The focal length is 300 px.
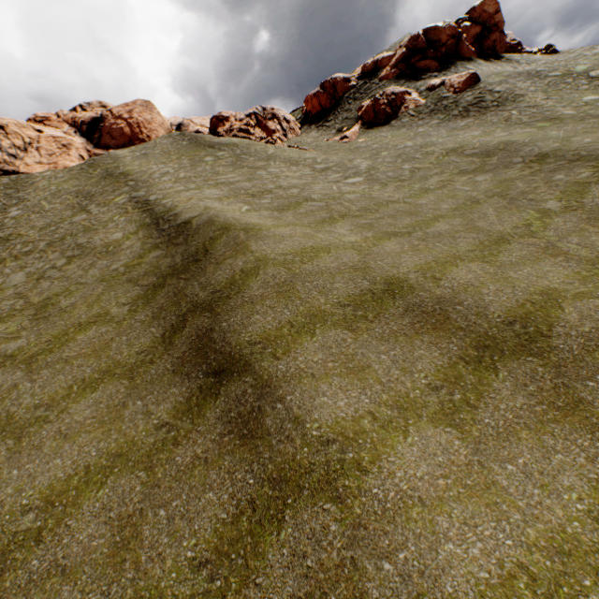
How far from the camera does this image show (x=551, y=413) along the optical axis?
21.4 ft

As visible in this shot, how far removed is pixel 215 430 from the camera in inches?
274

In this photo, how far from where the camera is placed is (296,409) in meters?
6.60

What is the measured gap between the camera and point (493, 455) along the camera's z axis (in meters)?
5.94

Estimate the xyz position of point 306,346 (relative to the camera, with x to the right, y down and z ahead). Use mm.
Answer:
(191, 1283, 8133)

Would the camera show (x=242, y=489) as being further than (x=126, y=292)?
No

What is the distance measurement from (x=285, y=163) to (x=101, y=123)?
27.4m

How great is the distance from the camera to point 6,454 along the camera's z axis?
774 centimetres

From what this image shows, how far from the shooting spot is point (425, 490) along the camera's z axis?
534 cm

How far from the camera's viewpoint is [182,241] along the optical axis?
46.2 ft

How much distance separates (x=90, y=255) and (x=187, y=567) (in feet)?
50.6

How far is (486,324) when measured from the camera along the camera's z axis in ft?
27.4

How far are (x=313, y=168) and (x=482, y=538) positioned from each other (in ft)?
82.2

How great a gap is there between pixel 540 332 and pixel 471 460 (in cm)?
421

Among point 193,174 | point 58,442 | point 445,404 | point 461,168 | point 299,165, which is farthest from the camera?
point 299,165

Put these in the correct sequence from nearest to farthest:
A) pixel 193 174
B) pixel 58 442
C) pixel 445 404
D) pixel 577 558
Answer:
1. pixel 577 558
2. pixel 445 404
3. pixel 58 442
4. pixel 193 174

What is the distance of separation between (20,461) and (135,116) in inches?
1573

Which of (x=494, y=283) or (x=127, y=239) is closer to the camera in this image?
(x=494, y=283)

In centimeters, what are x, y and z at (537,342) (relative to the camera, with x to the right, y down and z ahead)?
(611, 109, 768)

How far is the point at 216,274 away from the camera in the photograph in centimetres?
1127

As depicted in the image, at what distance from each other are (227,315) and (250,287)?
1.49 meters

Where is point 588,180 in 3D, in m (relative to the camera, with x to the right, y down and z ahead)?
(13.73, -5.67, 14.24)

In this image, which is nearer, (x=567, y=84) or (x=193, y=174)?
(x=193, y=174)
